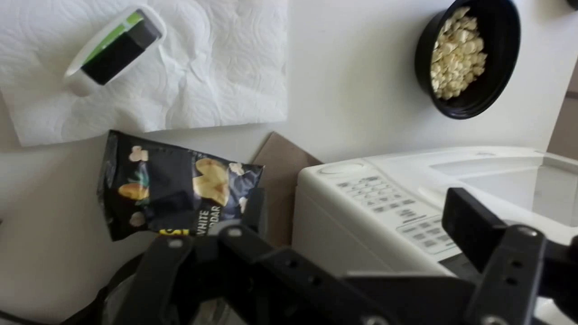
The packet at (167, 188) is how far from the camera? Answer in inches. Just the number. 13.5
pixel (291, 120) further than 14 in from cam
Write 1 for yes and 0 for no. 1
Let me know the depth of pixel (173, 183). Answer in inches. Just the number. 13.7
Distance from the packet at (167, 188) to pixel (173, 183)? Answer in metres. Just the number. 0.008
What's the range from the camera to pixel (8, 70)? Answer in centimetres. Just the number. 28.9
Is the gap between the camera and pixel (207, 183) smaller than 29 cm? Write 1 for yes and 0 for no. 0
